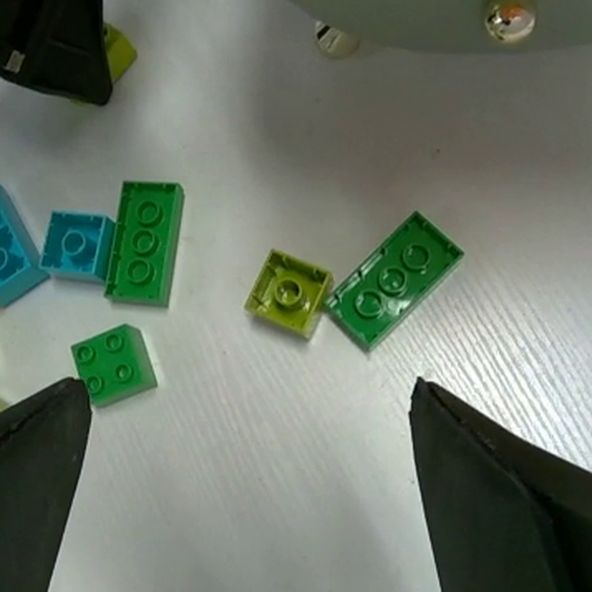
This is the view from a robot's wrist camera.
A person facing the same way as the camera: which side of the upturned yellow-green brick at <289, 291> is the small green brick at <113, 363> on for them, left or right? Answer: Left.
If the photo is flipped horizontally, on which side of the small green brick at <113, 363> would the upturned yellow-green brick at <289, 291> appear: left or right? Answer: Left.
